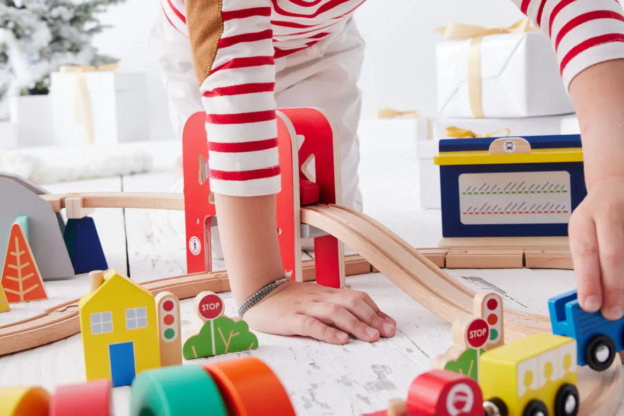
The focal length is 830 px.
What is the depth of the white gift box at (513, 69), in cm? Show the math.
Edge pixels: (436, 82), (560, 73)
Real size ≈ 21.3 cm
Size in pixels = √((560 - 436)² + (82 - 73)²) = 124 px
Depth = focal length × real size / size in pixels = 830 × 21.3 / 124 = 142.6 cm
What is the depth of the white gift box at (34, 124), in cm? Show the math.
Edge pixels: (31, 95), (31, 147)
Real size ≈ 17.9 cm
Size in pixels = 147 - 95 = 52 px
Depth = focal length × real size / size in pixels = 830 × 17.9 / 52 = 285.7 cm
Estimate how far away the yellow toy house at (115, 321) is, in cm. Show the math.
Edge pixels: (112, 269), (124, 385)
Real size ≈ 7.2 cm
Size in pixels = √((124 - 112)² + (385 - 269)²) = 117 px
Depth = focal length × real size / size in pixels = 830 × 7.2 / 117 = 51.1 cm
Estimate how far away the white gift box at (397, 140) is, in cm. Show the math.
Edge pixels: (359, 138), (427, 136)
Real size ≈ 18.7 cm
Size in pixels = √((427 - 359)² + (138 - 136)²) = 68 px
Depth = focal length × real size / size in pixels = 830 × 18.7 / 68 = 228.2 cm
